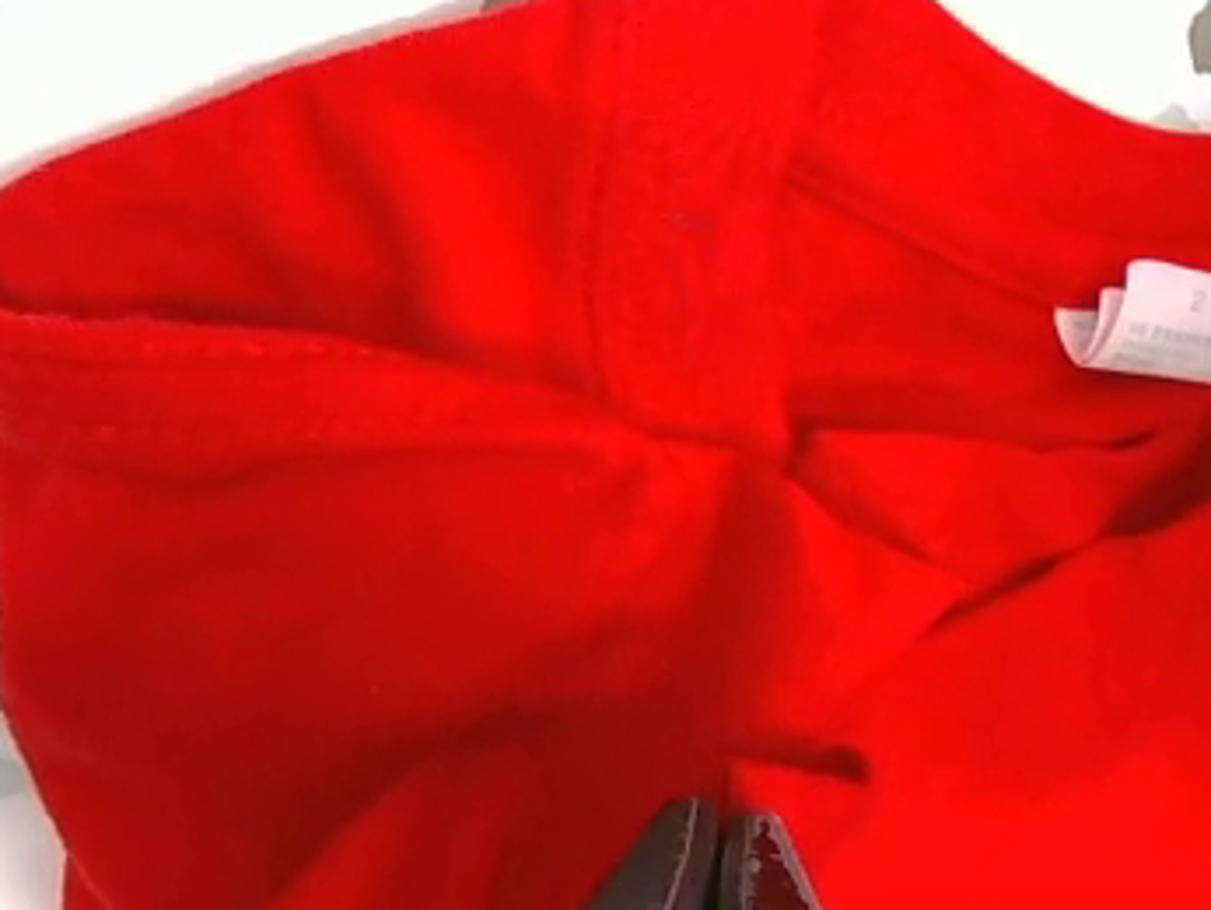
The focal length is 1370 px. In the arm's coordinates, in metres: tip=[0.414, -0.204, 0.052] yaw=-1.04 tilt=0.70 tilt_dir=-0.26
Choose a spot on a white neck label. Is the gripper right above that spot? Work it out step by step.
White neck label: at (1181, 327)
Spot straight below the gripper: (642, 756)
Error right in the image: about 0.086 m
Error up in the image: about 0.044 m
Image right, in the arm's axes = (cos(yaw), sin(yaw)) = (cos(-1.04), sin(-1.04)) = (0.506, -0.862)
Image up, in the arm's axes = (-sin(yaw), cos(yaw)) = (0.862, 0.506)
Move = error right * image right + error up * image up = 0.086 * (0.506, -0.862) + 0.044 * (0.862, 0.506) = (0.081, -0.052) m
Target = tip + move = (0.414, -0.204) + (0.081, -0.052) = (0.495, -0.256) m
Distance to move = sqrt(0.081^2 + (-0.052)^2) = 0.096 m
Lined up (within 0.02 m)? 0.096 >= 0.02, so no
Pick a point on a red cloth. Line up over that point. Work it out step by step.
Red cloth: at (537, 418)
Spot straight below the gripper: (642, 756)
Error right in the image: about -0.010 m
Error up in the image: about 0.042 m
Image right, in the arm's axes = (cos(yaw), sin(yaw)) = (cos(-1.04), sin(-1.04)) = (0.506, -0.862)
Image up, in the arm's axes = (-sin(yaw), cos(yaw)) = (0.862, 0.506)
Move = error right * image right + error up * image up = -0.010 * (0.506, -0.862) + 0.042 * (0.862, 0.506) = (0.031, 0.030) m
Target = tip + move = (0.414, -0.204) + (0.031, 0.030) = (0.445, -0.174) m
Distance to move = sqrt(0.031^2 + 0.030^2) = 0.043 m
Lined up before the move (within 0.02 m)? 0.043 >= 0.02, so no
